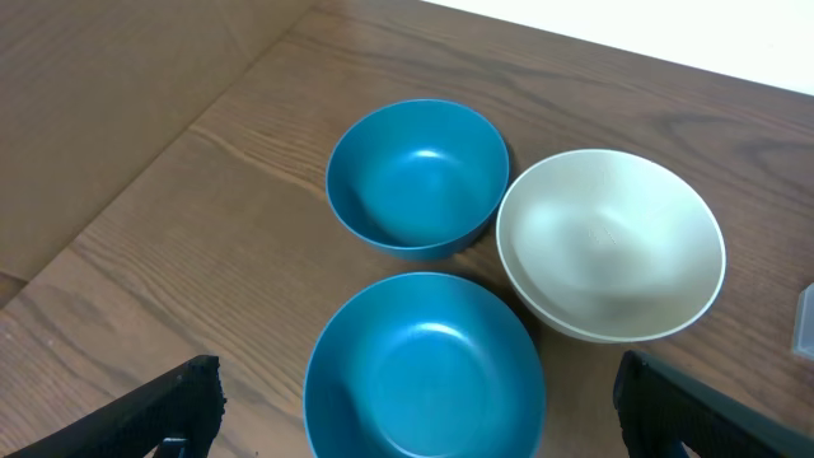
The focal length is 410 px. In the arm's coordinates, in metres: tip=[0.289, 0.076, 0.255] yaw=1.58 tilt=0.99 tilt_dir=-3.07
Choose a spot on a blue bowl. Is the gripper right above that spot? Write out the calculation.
Blue bowl: pixel (425, 388)
Where the gripper would land: (441, 442)
Error right in the picture ≈ -0.012 m
Error up in the picture ≈ 0.040 m
Picture right, in the arm's axes = (cos(yaw), sin(yaw)) = (cos(1.58), sin(1.58)) = (-0.009, 1.000)
Picture up, in the arm's axes = (-sin(yaw), cos(yaw)) = (-1.000, -0.009)
Move = error right · picture right + error up · picture up = -0.012 · (-0.009, 1.000) + 0.040 · (-1.000, -0.009) = (-0.040, -0.012) m
Target = tip + move = (0.289, 0.076) + (-0.040, -0.012) = (0.249, 0.064) m
Length of the move = √((-0.040)² + (-0.012)²) = 0.042 m
Lined up (within 0.02 m)? 0.042 ≥ 0.02, so no
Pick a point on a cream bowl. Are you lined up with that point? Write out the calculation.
Cream bowl: pixel (612, 248)
Where the gripper would land: (441, 442)
Error right in the picture ≈ 0.164 m
Error up in the picture ≈ 0.160 m
Picture right, in the arm's axes = (cos(yaw), sin(yaw)) = (cos(1.58), sin(1.58)) = (-0.009, 1.000)
Picture up, in the arm's axes = (-sin(yaw), cos(yaw)) = (-1.000, -0.009)
Move = error right · picture right + error up · picture up = 0.164 · (-0.009, 1.000) + 0.160 · (-1.000, -0.009) = (-0.161, 0.163) m
Target = tip + move = (0.289, 0.076) + (-0.161, 0.163) = (0.128, 0.239) m
Length of the move = √((-0.161)² + 0.163²) = 0.229 m
Lined up (within 0.02 m)? 0.229 ≥ 0.02, so no
